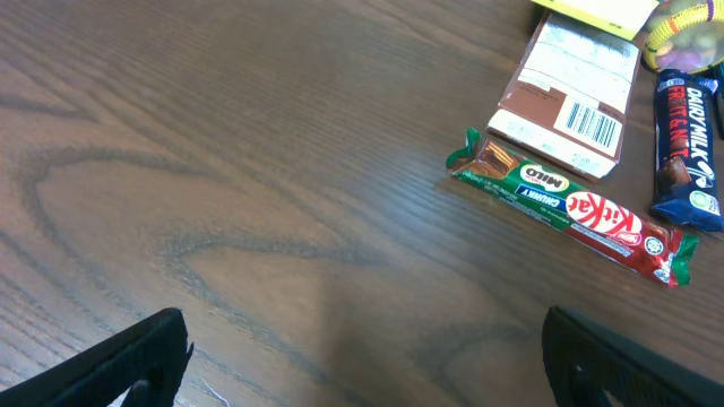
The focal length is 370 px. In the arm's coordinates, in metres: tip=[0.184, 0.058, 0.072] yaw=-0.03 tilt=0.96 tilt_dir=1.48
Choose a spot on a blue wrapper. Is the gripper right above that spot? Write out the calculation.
Blue wrapper: at (687, 202)
Where the gripper would land: (341, 371)
Error right in the picture: about 0.194 m
Error up in the picture: about 0.089 m
Picture right, in the arm's axes = (cos(yaw), sin(yaw)) = (cos(-0.03), sin(-0.03)) = (1.000, -0.030)
Picture up, in the arm's axes = (-sin(yaw), cos(yaw)) = (0.030, 1.000)
Move = error right * picture right + error up * picture up = 0.194 * (1.000, -0.030) + 0.089 * (0.030, 1.000) = (0.197, 0.083) m
Goal = tip + move = (0.184, 0.058) + (0.197, 0.083) = (0.381, 0.141) m
Length of the move = sqrt(0.197^2 + 0.083^2) = 0.214 m
Lined up (within 0.02 m)? 0.214 >= 0.02, so no
